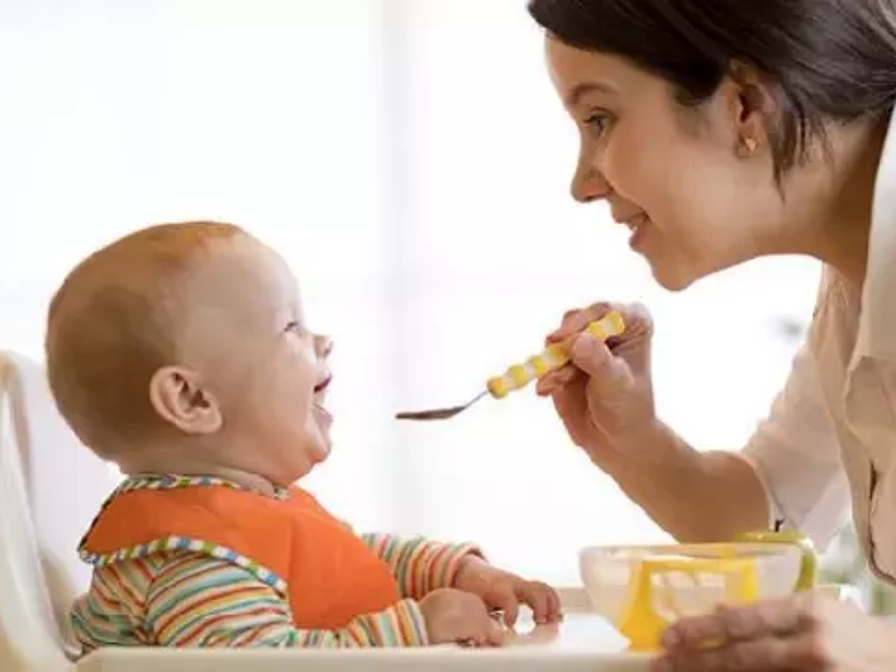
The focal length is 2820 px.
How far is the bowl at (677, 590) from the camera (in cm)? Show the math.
Edge pixels: (583, 583), (800, 579)
Physical size ~ 11.0 cm
Size in the image = sqrt((800 - 583)**2 + (583 - 579)**2) = 217 px
Depth = focal length * physical size / size in the image = 2820 * 11.0 / 217 = 142.9 cm
